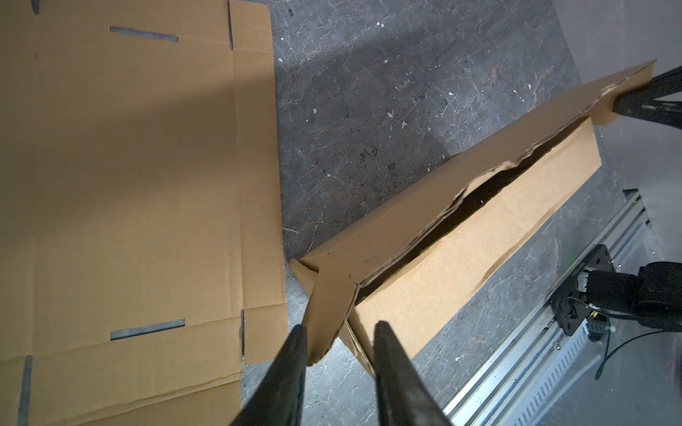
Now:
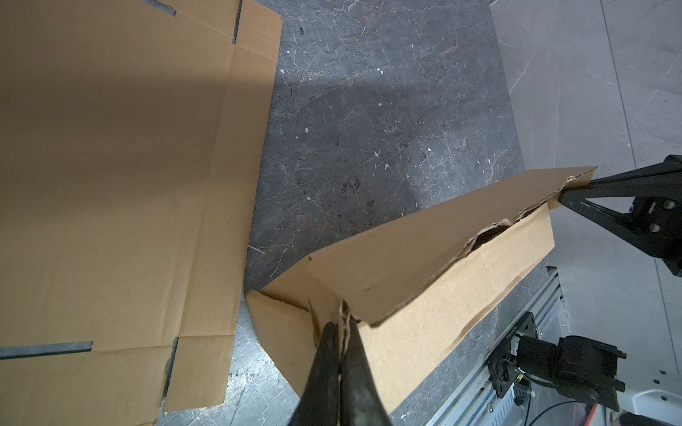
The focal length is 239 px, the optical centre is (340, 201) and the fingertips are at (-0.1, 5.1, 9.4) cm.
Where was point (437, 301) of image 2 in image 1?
[454, 254]
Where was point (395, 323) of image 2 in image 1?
[412, 282]
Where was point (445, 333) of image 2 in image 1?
[466, 280]
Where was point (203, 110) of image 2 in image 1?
[220, 119]
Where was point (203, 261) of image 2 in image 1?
[249, 247]
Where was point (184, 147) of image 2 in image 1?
[212, 156]
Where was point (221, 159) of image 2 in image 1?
[244, 159]
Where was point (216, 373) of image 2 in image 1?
[278, 334]
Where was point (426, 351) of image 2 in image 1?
[447, 299]
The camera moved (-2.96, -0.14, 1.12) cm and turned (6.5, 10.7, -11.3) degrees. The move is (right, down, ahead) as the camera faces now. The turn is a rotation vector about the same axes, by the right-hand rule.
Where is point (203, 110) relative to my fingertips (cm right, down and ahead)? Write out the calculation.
Same point in image 1: (220, 119)
Lens distortion: small, but non-square pixels can throw off triangulation
Estimated depth ~ 23.2 cm
Right of the camera ~ -13.3 cm
Down from the camera ~ -8.3 cm
From the fingertips = (right, down, depth) - fingertips = (-13.3, -8.3, 23.2) - (-0.1, 5.1, 9.4) = (-13.2, -13.4, 13.8) cm
Between the fingers? no
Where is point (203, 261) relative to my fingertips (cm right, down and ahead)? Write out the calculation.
Same point in image 1: (249, 247)
Lens distortion: small
Corrected for the turn = (249, 247) rotated by (-6.5, -10.7, 11.3) degrees = (179, 256)
Disparity in x = 179 - 203 = -24 px
Pixels from centre = 179 - 340 = -161 px
Depth = (focal length * move right - pixels from centre * move ahead) / disparity = (239 * (-2.96) - (-161) * 1.12) / (-24) = (-707.44 - (-180.32)) / (-24) = -527.12 / (-24) = 22.0 cm
Right of the camera ~ -12.7 cm
Down from the camera ~ 5.2 cm
From the fingertips = (right, down, depth) - fingertips = (-12.7, 5.2, 22.0) - (-0.1, 5.1, 9.4) = (-12.6, 0.1, 12.6) cm
Between the fingers? no
